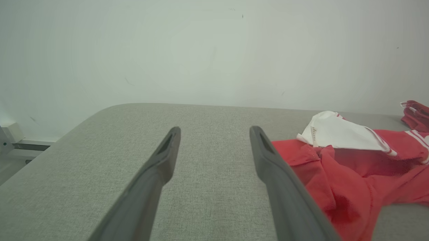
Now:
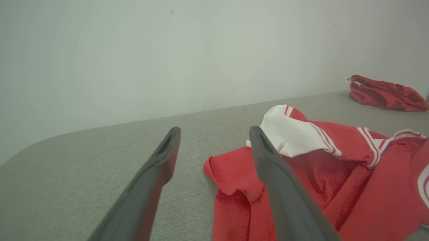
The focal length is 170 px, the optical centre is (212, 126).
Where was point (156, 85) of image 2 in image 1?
[214, 77]
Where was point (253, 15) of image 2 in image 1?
[316, 27]
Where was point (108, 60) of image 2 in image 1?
[180, 50]
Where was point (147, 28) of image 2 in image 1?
[218, 27]
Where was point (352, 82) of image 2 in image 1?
[407, 107]
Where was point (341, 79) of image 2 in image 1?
[395, 102]
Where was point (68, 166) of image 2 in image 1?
[146, 125]
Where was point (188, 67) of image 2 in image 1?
[244, 66]
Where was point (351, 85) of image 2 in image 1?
[406, 110]
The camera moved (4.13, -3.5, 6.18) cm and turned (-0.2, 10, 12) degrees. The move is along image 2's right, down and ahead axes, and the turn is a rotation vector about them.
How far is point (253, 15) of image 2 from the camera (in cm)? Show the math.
Same point in image 1: (316, 27)
Lens distortion: small
Corrected for the turn = (316, 27) rotated by (0.2, -10, -12) degrees = (259, 18)
Shift in x = 259 - 253 = 6 px, too small to triangulate
Depth ≈ 52.4 cm
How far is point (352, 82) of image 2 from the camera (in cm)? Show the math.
Same point in image 1: (407, 107)
Lens distortion: too large to triangulate
Depth ≈ 46.8 cm
